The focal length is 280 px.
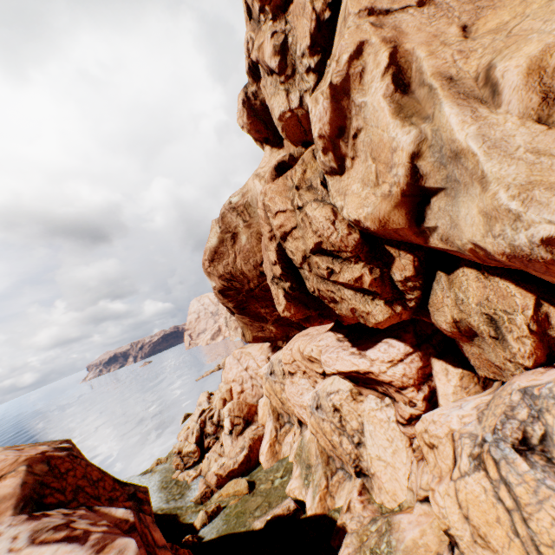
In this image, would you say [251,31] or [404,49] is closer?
[404,49]

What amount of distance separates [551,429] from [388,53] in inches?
406

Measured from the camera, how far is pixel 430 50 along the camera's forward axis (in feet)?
24.1

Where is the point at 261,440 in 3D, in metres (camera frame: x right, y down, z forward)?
(-1.76, 17.87, 30.50)

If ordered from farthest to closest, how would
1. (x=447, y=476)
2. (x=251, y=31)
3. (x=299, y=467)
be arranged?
(x=299, y=467), (x=251, y=31), (x=447, y=476)

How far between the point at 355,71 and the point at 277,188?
583 cm

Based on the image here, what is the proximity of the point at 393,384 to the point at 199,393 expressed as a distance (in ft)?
204

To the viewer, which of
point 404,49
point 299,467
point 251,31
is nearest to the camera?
point 404,49

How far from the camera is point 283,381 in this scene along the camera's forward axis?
94.9ft

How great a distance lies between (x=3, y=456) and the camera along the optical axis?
11891 millimetres

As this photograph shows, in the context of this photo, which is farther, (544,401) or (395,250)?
(395,250)

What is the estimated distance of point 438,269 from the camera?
32.8 feet

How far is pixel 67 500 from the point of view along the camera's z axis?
10141 mm

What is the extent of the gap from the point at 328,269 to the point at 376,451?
12.9 m

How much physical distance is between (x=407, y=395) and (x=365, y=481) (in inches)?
314

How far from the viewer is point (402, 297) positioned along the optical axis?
422 inches

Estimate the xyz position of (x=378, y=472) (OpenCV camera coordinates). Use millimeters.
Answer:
(6053, 11663, 16625)

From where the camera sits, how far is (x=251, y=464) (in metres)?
29.2

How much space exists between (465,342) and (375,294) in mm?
3763

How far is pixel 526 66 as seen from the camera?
5.37m

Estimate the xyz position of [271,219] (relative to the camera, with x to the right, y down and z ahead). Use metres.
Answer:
(-0.26, -2.67, 12.84)

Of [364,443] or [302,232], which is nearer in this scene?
[302,232]

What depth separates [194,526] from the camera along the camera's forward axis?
2267 cm
